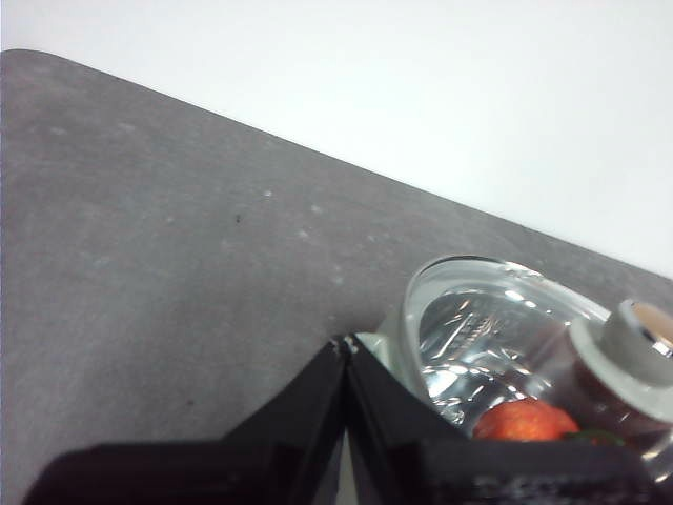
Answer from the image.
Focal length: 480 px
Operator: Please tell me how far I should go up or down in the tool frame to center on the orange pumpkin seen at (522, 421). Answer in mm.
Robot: down by 119
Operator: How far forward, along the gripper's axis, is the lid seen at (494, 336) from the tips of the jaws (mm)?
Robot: 197
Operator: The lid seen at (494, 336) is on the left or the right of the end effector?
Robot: right
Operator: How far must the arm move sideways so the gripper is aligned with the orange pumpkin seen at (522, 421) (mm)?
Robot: right by 104
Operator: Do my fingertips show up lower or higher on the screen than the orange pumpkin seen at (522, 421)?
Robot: Higher.
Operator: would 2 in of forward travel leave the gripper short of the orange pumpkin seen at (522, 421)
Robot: Yes.
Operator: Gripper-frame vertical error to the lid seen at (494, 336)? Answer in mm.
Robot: down by 111
